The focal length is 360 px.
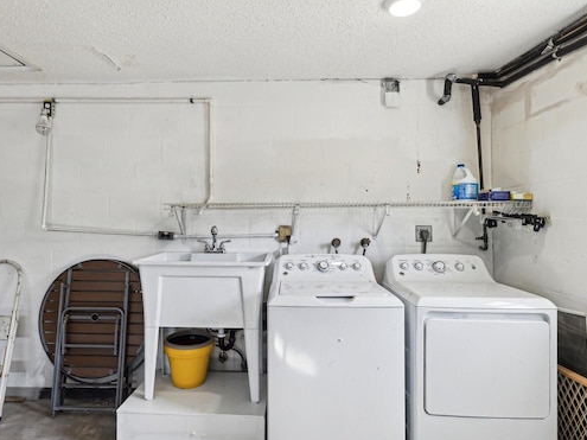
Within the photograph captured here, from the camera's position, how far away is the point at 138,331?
237 centimetres

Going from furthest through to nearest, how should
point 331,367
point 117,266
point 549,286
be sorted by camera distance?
point 117,266 > point 549,286 > point 331,367

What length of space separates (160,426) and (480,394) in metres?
1.57

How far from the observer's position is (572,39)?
1834 millimetres

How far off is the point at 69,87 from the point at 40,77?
0.57ft

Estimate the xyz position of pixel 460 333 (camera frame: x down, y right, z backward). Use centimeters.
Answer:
(51, 75, -170)

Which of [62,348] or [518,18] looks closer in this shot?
[518,18]

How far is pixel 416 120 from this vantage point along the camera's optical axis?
2.50m

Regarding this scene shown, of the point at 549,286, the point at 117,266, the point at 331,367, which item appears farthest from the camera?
the point at 117,266

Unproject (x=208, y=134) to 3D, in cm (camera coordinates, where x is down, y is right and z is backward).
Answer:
(-59, -59, -246)

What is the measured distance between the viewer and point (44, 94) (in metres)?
2.44

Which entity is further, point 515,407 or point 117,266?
point 117,266

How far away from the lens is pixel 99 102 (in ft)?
8.04

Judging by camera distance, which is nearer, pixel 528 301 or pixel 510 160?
pixel 528 301

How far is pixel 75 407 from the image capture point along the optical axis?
2206 millimetres

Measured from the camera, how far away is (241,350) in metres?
2.41

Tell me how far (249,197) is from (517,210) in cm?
161

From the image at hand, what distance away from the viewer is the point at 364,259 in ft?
7.41

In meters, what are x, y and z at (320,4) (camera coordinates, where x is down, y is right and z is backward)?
(-0.95, 0.12, -1.60)

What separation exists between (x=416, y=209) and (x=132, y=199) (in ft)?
6.37

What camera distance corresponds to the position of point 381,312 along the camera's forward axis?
1694 millimetres

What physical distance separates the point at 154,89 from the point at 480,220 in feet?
7.78

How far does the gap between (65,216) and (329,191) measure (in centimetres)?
183
